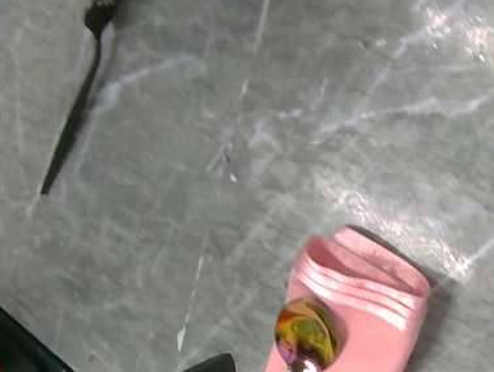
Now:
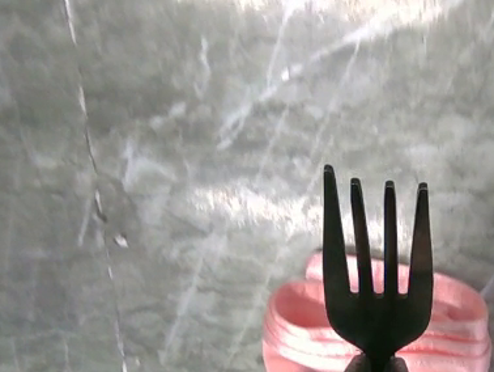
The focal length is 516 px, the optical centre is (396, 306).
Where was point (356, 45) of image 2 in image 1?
[408, 113]
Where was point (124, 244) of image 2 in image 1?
[234, 180]
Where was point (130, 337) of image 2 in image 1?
[212, 240]
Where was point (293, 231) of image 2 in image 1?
[336, 208]
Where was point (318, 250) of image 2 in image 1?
[346, 226]
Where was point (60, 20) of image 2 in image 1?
[251, 39]
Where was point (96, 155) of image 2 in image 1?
[239, 121]
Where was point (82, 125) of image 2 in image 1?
[239, 101]
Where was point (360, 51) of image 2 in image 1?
[409, 117]
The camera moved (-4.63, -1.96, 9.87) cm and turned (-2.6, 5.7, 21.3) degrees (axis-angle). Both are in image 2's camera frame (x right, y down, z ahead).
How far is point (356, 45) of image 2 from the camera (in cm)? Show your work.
In image 1: (408, 113)
Lens distortion: small
Corrected for the turn = (408, 113) rotated by (2.6, -5.7, -21.3) degrees = (280, 103)
Disparity in x = 280 - 356 = -76 px
Pixels from centre = 280 - 396 = -116 px
Depth = (focal length * move right - pixels from centre * move ahead) / disparity = (516 * (-4.63) - (-116) * 9.87) / (-76) = (-2389.08 - (-1144.92)) / (-76) = -1244.16 / (-76) = 16.4 cm
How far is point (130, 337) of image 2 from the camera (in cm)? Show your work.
In image 1: (212, 240)
Lens distortion: small
Corrected for the turn = (212, 240) rotated by (2.6, -5.7, -21.3) degrees = (135, 298)
Disparity in y = 298 - 337 = -39 px
Pixels from centre = 298 - 306 = -8 px
Depth = (focal length * move down - pixels from centre * move ahead) / disparity = (516 * (-1.96) - (-8) * 9.87) / (-39) = (-1011.36 - (-78.96)) / (-39) = -932.4 / (-39) = 23.9 cm
